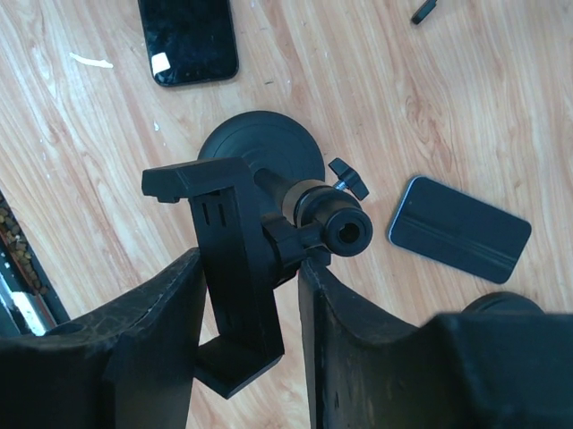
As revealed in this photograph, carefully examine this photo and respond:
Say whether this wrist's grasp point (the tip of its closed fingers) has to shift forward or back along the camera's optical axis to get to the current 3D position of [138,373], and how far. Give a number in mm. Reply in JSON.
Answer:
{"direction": "back", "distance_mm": 80}

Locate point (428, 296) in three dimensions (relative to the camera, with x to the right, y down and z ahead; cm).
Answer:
(14.3, 8.3, 39.6)

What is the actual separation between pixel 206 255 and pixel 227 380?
4.3 cm

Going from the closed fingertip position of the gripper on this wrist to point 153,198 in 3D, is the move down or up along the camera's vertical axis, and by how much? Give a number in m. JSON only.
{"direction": "up", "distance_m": 0.031}

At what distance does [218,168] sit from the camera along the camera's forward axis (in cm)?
12.2

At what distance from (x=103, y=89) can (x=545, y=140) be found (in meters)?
0.42

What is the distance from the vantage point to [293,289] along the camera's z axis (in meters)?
0.37

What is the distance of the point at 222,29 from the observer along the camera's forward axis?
30.9 centimetres

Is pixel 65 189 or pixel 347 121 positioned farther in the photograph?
pixel 347 121

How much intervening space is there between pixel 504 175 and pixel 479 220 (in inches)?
2.08

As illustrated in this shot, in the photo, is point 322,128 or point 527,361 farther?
point 322,128

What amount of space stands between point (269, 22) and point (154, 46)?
0.10 m

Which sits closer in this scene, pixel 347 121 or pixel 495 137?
pixel 347 121

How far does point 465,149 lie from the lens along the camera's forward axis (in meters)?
0.38

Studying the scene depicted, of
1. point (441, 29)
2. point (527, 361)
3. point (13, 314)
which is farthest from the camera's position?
point (441, 29)

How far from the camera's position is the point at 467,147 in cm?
37.8

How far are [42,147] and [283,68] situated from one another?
21.1cm

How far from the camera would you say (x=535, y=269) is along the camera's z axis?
417 millimetres

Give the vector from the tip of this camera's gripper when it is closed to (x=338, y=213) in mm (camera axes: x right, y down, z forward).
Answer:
(38, -18, 31)

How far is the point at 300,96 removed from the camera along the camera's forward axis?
13.29 inches

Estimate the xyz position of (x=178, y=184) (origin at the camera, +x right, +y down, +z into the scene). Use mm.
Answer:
(-33, -9, 117)

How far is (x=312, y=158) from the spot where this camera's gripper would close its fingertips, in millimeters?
200

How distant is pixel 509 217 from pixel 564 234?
0.08 meters

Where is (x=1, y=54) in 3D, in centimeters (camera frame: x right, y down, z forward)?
(-22.3, -12.5, 28.6)

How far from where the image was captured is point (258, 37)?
323 millimetres

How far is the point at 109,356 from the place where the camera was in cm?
5.7

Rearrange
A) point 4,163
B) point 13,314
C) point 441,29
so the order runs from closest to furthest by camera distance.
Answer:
point 4,163 → point 13,314 → point 441,29
